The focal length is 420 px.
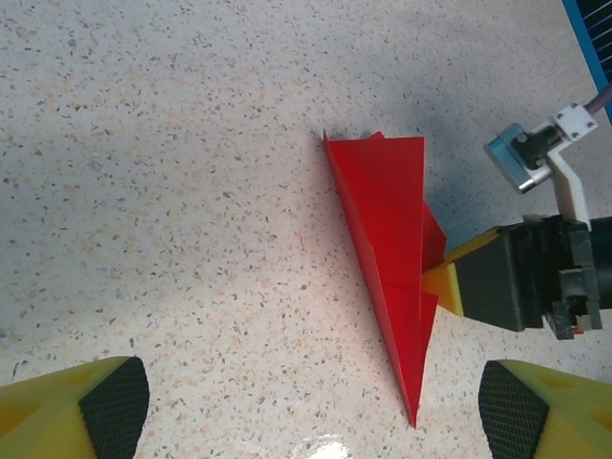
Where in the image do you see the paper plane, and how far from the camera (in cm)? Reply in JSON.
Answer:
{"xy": [383, 225], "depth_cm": 26.5}

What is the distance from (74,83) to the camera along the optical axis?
225 millimetres

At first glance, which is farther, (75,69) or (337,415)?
(337,415)

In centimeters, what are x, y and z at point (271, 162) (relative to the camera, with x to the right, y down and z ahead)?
(-2.2, -4.4, 27.7)

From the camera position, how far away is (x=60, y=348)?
194mm

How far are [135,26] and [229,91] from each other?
0.07 m

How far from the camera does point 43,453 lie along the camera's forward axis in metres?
0.06

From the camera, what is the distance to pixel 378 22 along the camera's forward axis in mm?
369

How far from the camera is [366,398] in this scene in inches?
10.59

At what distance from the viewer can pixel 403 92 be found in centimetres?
36.2

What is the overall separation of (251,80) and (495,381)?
9.86 inches

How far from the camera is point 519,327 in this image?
252mm

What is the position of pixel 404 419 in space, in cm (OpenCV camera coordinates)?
(6.6, 12.6, 28.0)

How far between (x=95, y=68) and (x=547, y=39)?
549mm

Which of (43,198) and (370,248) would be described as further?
(370,248)

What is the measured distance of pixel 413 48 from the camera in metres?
0.39

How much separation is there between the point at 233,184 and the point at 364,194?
84 millimetres

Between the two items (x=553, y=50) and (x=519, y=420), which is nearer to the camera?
(x=519, y=420)
